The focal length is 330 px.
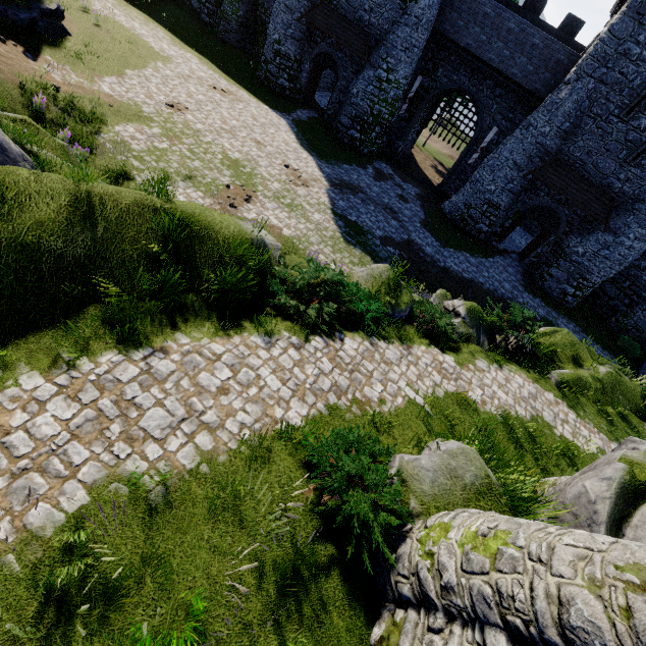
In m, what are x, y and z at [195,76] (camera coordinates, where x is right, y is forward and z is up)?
(-8.43, 21.57, 16.23)

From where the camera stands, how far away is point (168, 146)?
50.9 ft

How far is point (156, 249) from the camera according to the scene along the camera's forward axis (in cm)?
688

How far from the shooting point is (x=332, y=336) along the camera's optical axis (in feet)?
28.7

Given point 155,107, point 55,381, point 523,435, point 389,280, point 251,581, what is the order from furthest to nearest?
point 155,107
point 389,280
point 523,435
point 55,381
point 251,581

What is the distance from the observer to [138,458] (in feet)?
16.1

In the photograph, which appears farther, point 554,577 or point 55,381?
point 55,381

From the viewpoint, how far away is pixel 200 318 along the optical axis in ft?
23.5

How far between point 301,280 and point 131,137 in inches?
491

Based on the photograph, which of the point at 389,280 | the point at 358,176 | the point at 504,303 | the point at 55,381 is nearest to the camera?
the point at 55,381

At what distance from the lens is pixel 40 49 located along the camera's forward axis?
15396 millimetres

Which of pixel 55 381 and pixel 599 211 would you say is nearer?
pixel 55 381

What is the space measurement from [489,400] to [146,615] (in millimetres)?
9632

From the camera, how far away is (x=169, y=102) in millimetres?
18135

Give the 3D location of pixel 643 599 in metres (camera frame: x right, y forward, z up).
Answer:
(2.84, 2.88, -2.45)

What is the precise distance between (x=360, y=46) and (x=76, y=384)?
1095 inches

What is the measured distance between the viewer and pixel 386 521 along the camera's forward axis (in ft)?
16.9

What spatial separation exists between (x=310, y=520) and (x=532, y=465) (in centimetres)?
728

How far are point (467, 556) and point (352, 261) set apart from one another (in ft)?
42.1

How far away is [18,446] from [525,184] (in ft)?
92.2

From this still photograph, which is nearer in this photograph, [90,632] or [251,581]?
[90,632]

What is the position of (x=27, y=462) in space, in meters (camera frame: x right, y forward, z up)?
(-4.03, 4.43, -1.89)

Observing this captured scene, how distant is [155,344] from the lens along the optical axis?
20.3 feet
